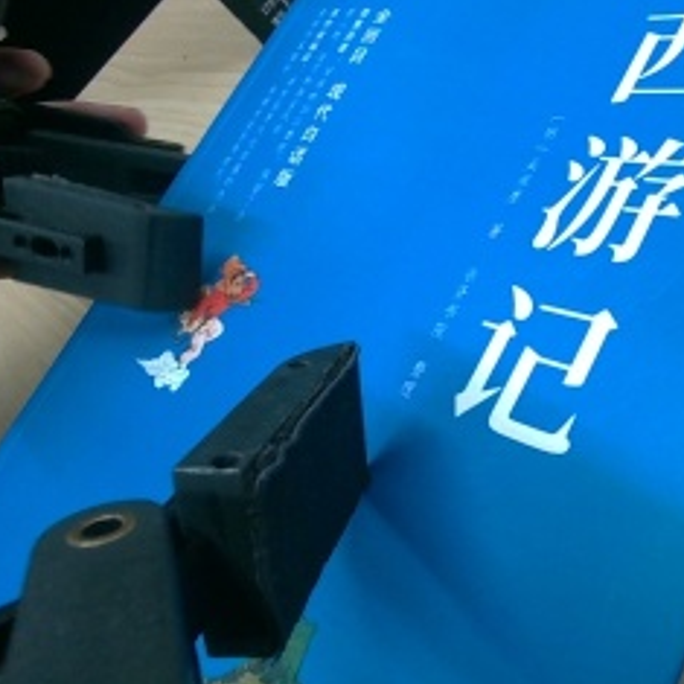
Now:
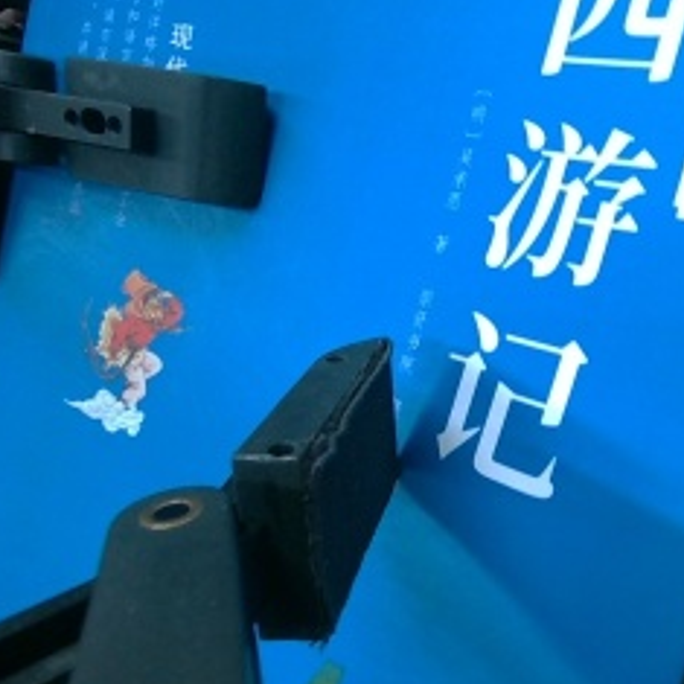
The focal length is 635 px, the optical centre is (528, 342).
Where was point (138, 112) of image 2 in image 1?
moved
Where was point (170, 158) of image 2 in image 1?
moved
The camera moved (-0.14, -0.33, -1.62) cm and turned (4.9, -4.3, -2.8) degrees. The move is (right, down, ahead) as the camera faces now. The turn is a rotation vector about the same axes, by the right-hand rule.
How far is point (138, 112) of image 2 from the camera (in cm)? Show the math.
Match in image 1: it moved, so can't triangulate
Estimated depth ≈ 12.7 cm
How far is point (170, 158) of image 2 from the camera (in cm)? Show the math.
Match in image 1: it moved, so can't triangulate
Estimated depth ≈ 13.1 cm
